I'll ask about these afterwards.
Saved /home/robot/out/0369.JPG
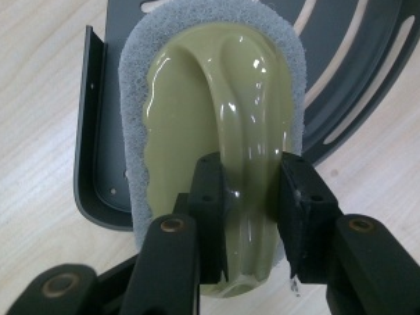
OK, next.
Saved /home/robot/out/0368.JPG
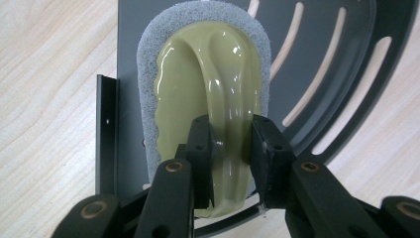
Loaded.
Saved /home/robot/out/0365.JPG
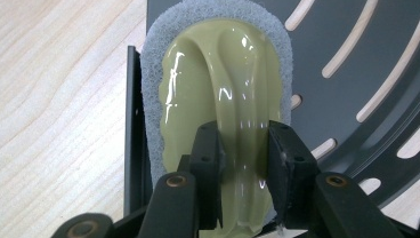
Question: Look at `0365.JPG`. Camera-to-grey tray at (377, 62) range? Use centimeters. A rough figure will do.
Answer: 17 cm

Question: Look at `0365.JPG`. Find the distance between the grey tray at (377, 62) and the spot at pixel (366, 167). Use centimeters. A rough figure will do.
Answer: 7 cm

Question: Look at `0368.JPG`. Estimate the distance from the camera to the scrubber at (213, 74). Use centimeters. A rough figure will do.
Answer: 9 cm

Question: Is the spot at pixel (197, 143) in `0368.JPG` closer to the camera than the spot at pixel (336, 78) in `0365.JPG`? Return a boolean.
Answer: true

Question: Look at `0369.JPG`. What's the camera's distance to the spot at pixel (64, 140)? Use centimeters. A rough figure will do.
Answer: 22 cm

